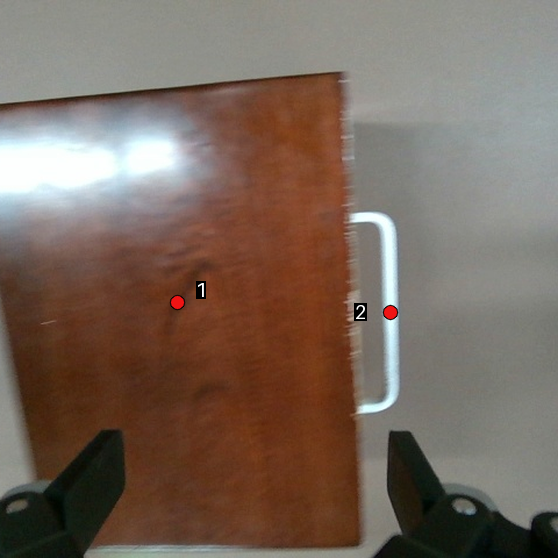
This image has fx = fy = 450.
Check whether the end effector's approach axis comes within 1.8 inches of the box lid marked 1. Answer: No
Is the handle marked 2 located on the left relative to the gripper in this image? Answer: No
